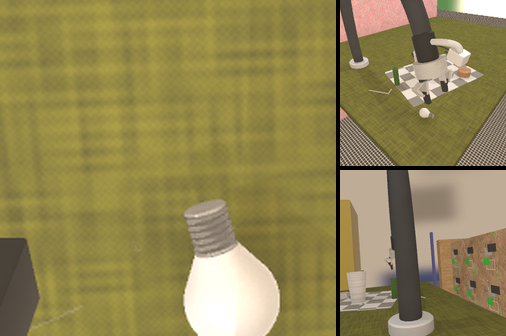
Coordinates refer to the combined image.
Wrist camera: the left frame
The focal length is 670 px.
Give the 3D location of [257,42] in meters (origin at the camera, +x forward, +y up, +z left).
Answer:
(0.210, 0.039, -0.028)

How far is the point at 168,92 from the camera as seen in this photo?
215mm

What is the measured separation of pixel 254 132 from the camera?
0.22 meters

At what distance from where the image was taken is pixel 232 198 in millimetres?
220

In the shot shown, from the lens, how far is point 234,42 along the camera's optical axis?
0.21m

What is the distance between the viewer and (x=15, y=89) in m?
0.22

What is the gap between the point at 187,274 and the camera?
22.6cm

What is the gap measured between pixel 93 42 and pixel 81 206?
5.3cm

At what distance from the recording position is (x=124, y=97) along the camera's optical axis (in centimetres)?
21.6

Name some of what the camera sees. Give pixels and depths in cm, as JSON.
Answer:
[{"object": "bulb", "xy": [227, 283], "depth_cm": 19.8}]

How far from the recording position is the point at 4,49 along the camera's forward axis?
214 mm

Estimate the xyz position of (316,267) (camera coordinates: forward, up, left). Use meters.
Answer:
(0.223, -0.034, -0.050)
